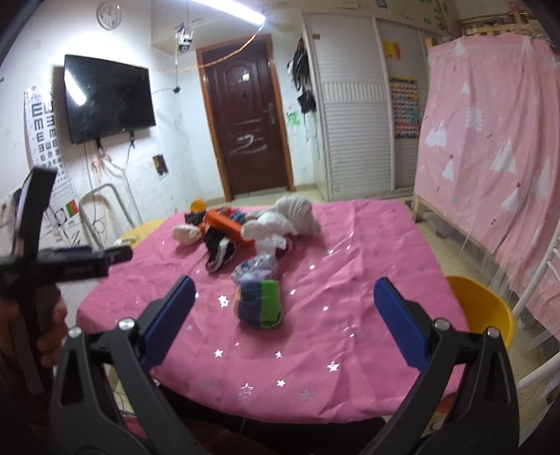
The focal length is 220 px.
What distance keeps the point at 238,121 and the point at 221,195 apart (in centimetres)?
97.0

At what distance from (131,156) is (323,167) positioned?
1.713 m

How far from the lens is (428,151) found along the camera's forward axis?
1305mm

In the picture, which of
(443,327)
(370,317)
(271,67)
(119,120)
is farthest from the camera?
(271,67)

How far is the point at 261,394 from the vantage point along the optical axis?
0.455 ft

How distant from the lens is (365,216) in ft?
1.288

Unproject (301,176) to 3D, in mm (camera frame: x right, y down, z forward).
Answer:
(227, -558, 2687)

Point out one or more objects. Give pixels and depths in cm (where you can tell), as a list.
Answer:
- blue-green roll (260, 302): 20.0 cm
- yellow bin (481, 308)

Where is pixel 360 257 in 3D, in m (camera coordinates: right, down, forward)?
(0.109, 0.052, 0.289)

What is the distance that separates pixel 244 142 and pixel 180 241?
7.695 feet

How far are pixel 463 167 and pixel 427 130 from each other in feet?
1.502

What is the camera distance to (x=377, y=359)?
15.2 centimetres

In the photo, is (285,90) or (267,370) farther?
(285,90)

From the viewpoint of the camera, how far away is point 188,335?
0.204 meters

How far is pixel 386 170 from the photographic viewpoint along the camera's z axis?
203.1 cm

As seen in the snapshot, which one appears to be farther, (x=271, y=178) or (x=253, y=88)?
(x=271, y=178)

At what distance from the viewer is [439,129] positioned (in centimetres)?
115.6

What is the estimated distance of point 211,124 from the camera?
2.293 m
